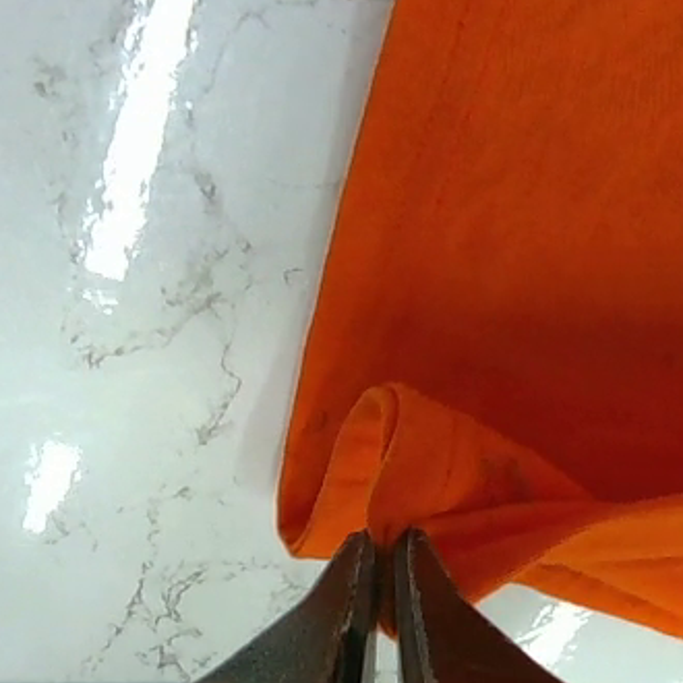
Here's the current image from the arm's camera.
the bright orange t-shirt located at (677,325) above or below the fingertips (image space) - Above.
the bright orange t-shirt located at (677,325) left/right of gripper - Right.
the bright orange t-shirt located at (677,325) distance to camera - 19 cm.
